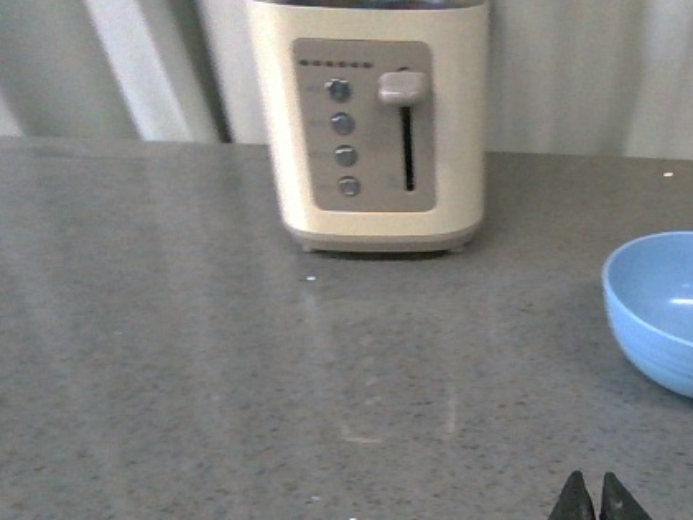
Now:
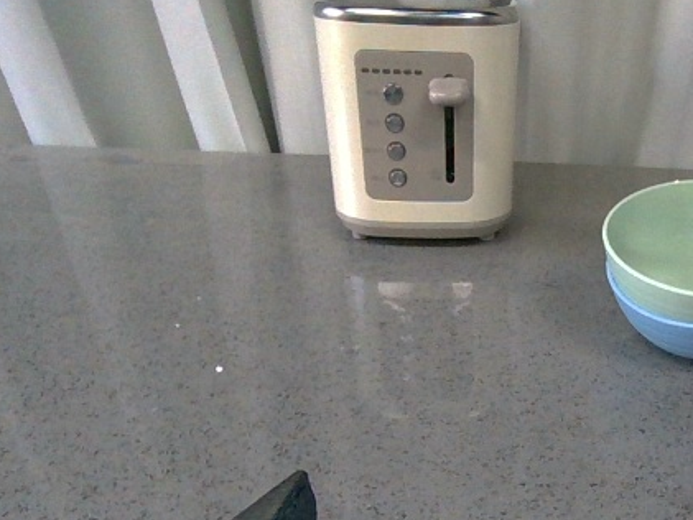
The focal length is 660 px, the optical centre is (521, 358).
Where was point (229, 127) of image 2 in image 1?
[170, 114]
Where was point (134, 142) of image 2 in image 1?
[66, 129]
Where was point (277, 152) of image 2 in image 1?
[227, 141]
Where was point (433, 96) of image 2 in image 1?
[385, 94]
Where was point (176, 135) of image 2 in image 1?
[114, 122]
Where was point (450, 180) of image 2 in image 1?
[409, 188]
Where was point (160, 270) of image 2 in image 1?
[77, 295]
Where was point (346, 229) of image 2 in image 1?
[295, 242]
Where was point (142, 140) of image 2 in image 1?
[75, 127]
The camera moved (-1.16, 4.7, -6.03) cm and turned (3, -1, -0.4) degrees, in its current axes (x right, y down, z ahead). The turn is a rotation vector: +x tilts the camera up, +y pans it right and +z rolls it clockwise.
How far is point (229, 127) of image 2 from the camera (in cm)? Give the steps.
Match in image 1: (170, 114)
Lens distortion: small
Without the rotation = (170, 114) rotated by (-3, 1, 0.4) degrees = (192, 152)
Parallax in x = 192 - 229 = -37 px
Pixels from centre = 192 - 521 = -329 px
Depth = (focal length * move right - pixels from centre * move ahead) / parallax = (660 * (-1.16) - (-329) * (-6.03)) / (-37) = (-765.6 - 1983.87) / (-37) = -2749.47 / (-37) = 74.3 cm
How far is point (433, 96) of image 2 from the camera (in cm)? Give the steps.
Match in image 1: (385, 94)
Lens distortion: small
Without the rotation = (385, 94) rotated by (-3, 1, 0.4) degrees = (401, 133)
Parallax in y = 133 - 96 = 37 px
Pixels from centre = 133 - 358 = -225 px
Depth = (focal length * move down - pixels from centre * move ahead) / parallax = (660 * 4.7 - (-225) * (-6.03)) / 37 = (3102 - 1356.75) / 37 = 1745.25 / 37 = 47.2 cm
